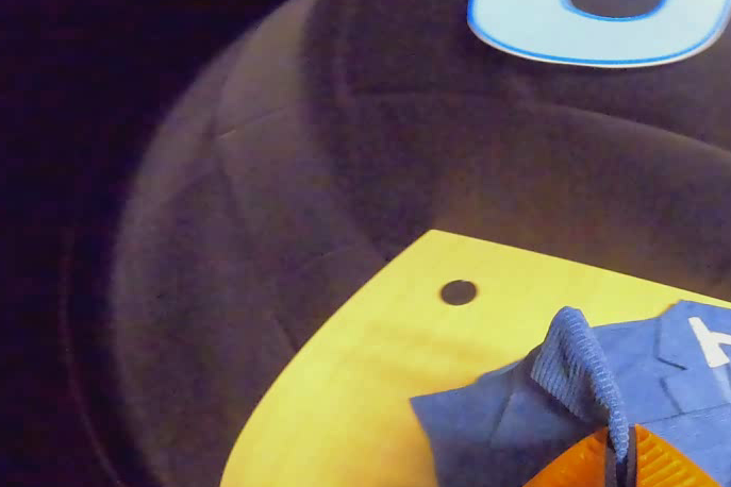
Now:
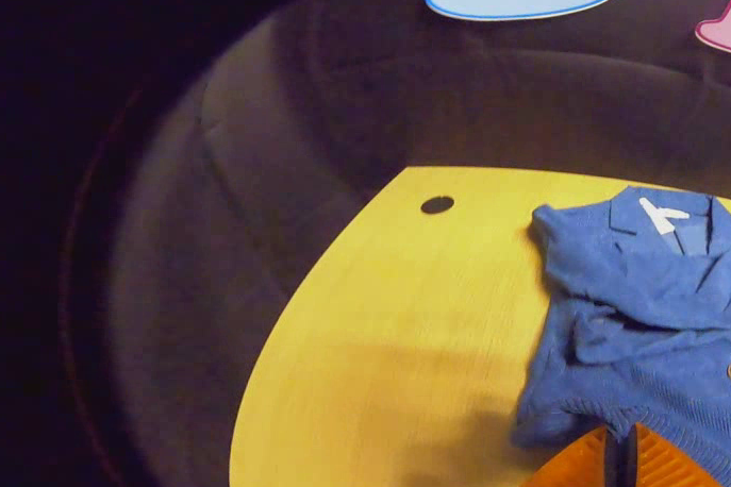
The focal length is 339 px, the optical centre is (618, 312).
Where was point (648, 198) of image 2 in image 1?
[701, 317]
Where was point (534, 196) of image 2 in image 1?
[571, 298]
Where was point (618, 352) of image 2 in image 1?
out of view
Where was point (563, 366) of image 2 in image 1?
out of view
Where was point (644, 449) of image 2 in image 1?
on the gripper
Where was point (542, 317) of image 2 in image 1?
hidden
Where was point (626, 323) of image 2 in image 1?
out of view
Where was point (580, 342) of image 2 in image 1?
out of view
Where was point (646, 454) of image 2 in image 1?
on the gripper
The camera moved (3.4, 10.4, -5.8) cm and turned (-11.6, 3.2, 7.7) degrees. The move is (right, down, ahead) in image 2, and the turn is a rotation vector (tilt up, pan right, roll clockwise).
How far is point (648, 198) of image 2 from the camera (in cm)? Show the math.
Same point in image 1: (701, 317)
Lens distortion: too large to triangulate
Depth ≈ 54.4 cm
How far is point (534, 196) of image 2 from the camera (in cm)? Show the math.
Same point in image 1: (571, 298)
Lens distortion: too large to triangulate
Depth ≈ 50.5 cm
